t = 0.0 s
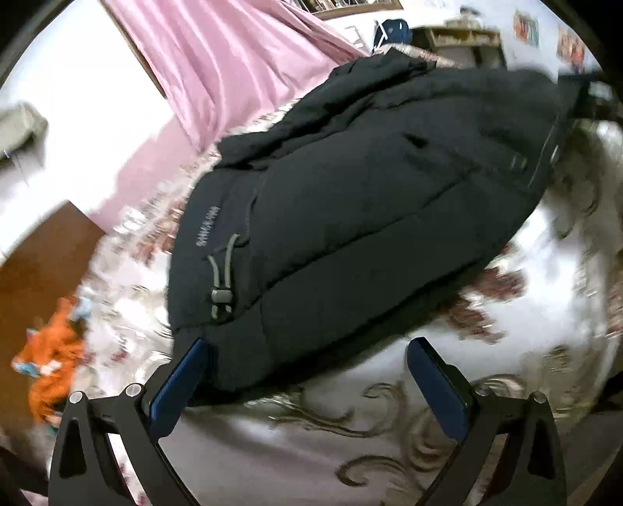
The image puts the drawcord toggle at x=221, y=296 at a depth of 123 mm.
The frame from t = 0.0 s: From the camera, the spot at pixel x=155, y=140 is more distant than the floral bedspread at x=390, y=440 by 960 mm.
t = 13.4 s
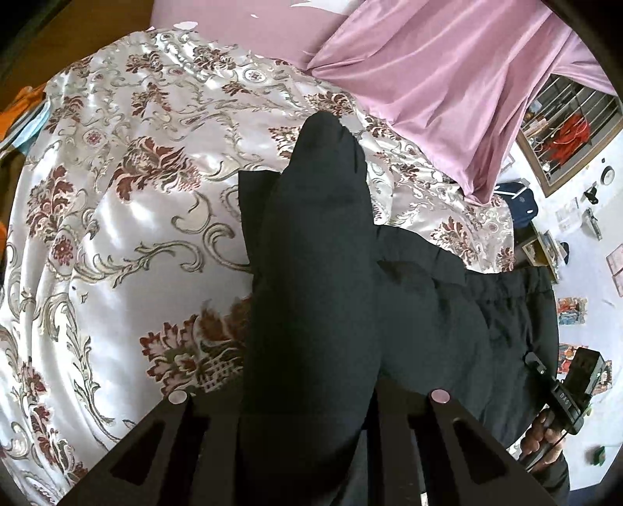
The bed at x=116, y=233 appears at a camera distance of 193 mm.
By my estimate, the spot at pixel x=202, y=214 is 244 mm from the camera.
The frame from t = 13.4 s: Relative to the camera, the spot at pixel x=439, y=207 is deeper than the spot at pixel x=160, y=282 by 370 mm.
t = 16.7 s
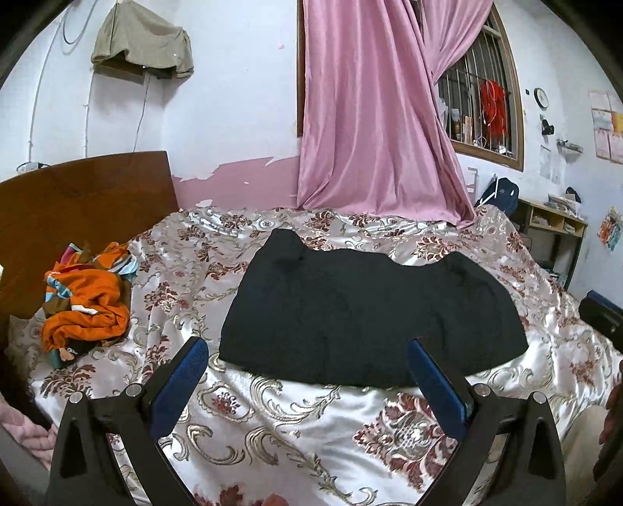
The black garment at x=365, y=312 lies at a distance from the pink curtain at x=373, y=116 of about 1302 mm.
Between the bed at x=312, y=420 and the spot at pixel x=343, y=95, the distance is 1455 mm.
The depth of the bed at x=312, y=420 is 271 mm.
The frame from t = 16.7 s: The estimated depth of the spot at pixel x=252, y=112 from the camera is 1240 mm.
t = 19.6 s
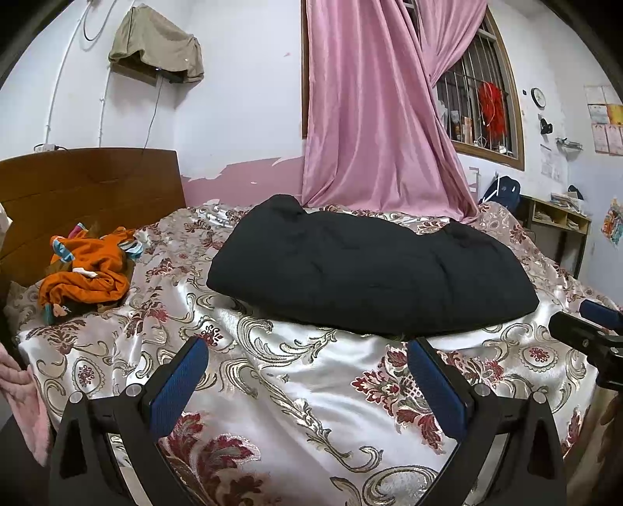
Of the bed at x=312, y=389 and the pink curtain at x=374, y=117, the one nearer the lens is the bed.
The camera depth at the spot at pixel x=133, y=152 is 920 mm.
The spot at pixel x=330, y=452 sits 167 mm from the camera.
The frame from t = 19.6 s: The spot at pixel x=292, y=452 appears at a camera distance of 138 mm.
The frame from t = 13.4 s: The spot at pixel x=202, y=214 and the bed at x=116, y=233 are 103 mm apart.
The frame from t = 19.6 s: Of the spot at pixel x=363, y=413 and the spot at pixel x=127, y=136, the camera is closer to the spot at pixel x=363, y=413.
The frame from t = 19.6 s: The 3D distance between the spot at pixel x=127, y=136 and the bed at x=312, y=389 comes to 1506 mm.
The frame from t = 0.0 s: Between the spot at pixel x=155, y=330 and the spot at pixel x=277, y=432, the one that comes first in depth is the spot at pixel x=277, y=432.
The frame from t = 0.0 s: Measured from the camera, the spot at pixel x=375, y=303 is 100 mm away.
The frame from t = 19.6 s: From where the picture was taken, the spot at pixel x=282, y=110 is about 1293 mm away.
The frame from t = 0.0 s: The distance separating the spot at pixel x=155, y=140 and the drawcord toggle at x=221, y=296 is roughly 1467 mm.
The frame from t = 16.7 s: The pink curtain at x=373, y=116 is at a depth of 1157 mm.
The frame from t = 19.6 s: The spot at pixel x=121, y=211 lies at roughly 880 mm from the camera.
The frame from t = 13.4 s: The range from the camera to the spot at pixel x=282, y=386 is 79 mm.
